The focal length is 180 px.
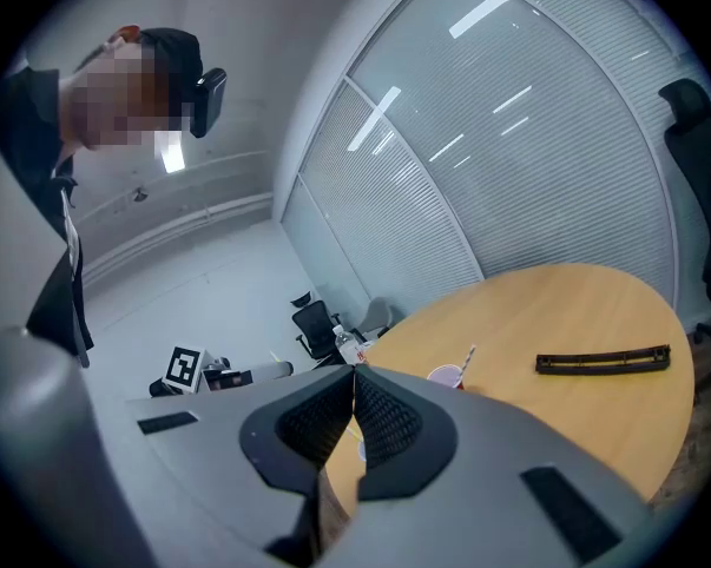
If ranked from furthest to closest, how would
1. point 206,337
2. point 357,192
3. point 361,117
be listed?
point 206,337 > point 357,192 > point 361,117

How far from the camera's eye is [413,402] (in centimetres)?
6.6

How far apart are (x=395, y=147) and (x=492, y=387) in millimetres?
1238

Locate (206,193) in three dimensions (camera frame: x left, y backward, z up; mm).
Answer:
(2349, -2136, 1401)

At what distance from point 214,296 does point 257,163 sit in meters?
2.205

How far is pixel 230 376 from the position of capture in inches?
8.34

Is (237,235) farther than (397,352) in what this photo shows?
Yes

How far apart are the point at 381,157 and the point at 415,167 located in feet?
0.875

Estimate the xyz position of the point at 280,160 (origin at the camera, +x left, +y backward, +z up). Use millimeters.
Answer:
(968, -1889, 1562)

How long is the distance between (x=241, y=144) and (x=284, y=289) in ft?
7.769

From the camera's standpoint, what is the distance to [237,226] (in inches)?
98.46

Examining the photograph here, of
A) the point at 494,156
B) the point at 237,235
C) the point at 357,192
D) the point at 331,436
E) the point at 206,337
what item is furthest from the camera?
the point at 237,235

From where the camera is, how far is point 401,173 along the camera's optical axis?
0.991 m

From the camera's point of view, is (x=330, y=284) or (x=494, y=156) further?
(x=330, y=284)

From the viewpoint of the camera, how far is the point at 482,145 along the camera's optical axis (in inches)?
23.59

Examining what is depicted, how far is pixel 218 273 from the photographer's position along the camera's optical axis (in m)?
2.276

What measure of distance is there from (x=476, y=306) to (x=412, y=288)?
0.752 meters

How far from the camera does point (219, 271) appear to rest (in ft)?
7.505

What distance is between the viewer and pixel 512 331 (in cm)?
38.2

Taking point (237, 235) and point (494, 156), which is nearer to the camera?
point (494, 156)

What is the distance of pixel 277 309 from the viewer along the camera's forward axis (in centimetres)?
256.4

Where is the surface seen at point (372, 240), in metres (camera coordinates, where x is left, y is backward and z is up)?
(-0.137, -1.447, 0.358)

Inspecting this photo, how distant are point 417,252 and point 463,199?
46.6 centimetres
